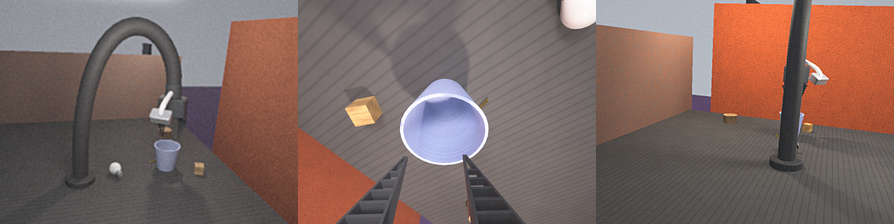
From the viewpoint of this photo, the bolt near (484, 103) is 22.4 cm away.
The spot at (507, 22) sits 17.9 cm from the camera.
The block near (364, 111) is at a depth of 20.2 cm.
distance from the bolt near (484, 103) to the cup near (444, 124) is roughly 6.6 cm
The scene depth at the cup near (444, 124) is 22.1 cm.
From the viewpoint of this photo, the spot at (437, 122) is 22.2 cm away.
The spot at (564, 51) has a depth from the camera of 19.5 cm.
The real-world distance between the block near (364, 111) and the spot at (413, 29) is approximately 12.0 cm.
